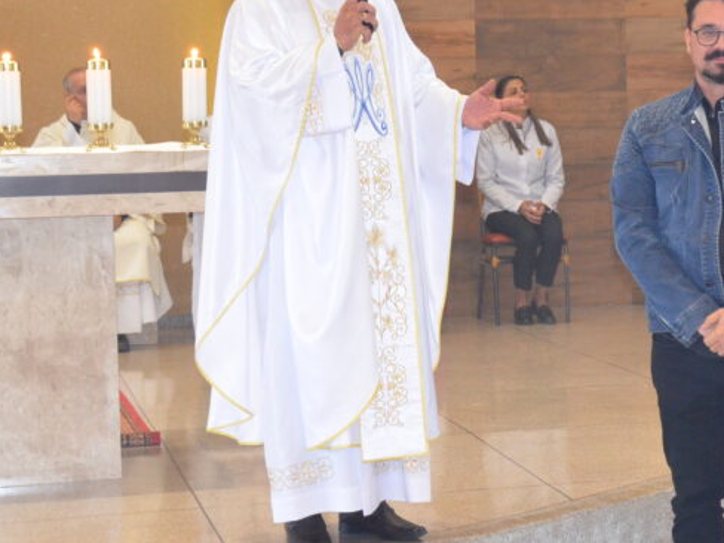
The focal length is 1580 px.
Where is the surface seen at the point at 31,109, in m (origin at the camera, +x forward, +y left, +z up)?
(8.33, 1.71, 0.85)

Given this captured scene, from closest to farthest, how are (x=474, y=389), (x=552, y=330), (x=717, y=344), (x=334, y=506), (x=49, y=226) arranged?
1. (x=717, y=344)
2. (x=334, y=506)
3. (x=49, y=226)
4. (x=474, y=389)
5. (x=552, y=330)

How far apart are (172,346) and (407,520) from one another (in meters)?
3.87

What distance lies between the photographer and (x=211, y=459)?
504 centimetres

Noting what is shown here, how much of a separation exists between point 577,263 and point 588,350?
1895mm

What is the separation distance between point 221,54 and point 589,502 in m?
1.51

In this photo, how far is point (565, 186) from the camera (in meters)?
9.02

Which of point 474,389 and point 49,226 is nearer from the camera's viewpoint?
point 49,226

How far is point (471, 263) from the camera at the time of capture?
349 inches

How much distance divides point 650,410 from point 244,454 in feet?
4.81

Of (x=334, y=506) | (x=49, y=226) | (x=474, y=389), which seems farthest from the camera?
(x=474, y=389)

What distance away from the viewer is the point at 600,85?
8.95m

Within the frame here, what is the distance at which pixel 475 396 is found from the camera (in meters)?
6.04

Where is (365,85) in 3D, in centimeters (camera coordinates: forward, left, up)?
(392, -1, 46)

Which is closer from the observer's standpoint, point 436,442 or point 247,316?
point 247,316

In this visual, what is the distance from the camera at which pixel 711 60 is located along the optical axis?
3.28 meters

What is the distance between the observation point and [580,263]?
9023mm

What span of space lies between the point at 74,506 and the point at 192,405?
1.57m

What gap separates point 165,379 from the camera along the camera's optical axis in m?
6.76

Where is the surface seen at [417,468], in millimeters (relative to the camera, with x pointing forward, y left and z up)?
(3870, -136, -477)

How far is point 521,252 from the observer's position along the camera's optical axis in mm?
8192

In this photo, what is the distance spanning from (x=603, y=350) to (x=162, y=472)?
285cm

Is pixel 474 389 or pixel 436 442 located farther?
pixel 474 389
